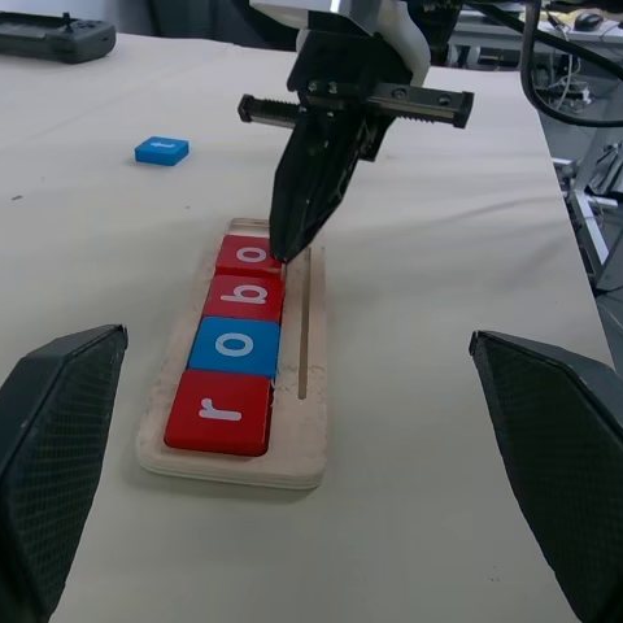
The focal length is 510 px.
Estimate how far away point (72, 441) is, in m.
0.07
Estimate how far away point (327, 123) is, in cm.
22.4
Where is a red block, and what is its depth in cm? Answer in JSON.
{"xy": [219, 414], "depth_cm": 17.2}
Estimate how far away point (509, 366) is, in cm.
9.0
